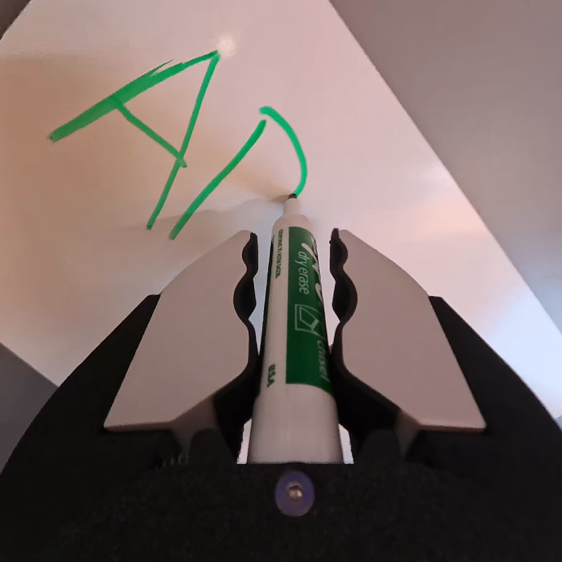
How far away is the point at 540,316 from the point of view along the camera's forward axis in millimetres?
174

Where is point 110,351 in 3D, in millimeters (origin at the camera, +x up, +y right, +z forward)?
(-15, -39, 80)

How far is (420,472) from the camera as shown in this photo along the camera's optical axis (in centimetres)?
5.3

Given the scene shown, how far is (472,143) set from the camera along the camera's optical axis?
14.4cm

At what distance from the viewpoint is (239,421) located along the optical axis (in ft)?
0.251

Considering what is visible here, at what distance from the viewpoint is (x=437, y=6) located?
0.125 metres

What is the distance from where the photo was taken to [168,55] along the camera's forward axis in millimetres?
135

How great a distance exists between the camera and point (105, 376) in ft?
0.245

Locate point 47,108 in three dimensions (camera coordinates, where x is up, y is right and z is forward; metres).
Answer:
(0.076, -0.101, 0.145)

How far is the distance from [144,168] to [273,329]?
112mm

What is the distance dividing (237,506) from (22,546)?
31 mm

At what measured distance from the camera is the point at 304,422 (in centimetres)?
6.5

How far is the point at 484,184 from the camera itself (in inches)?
5.93

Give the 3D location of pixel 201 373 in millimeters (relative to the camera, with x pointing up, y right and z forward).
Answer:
(-19, -17, 75)
